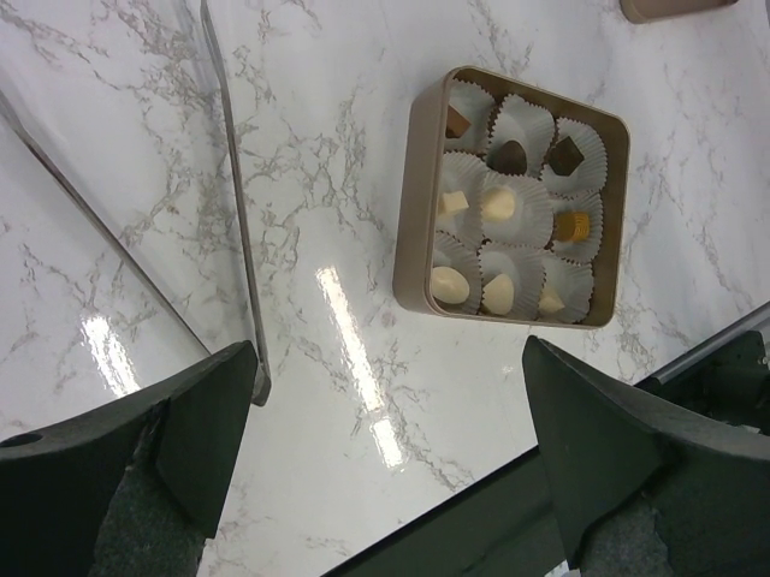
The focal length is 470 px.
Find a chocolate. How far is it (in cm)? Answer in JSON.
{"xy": [566, 156], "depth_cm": 42.6}
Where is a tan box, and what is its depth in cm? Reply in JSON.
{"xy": [428, 108], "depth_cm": 35.2}
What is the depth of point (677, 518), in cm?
6.9
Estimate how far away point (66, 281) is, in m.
0.293
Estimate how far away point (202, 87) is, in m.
0.322
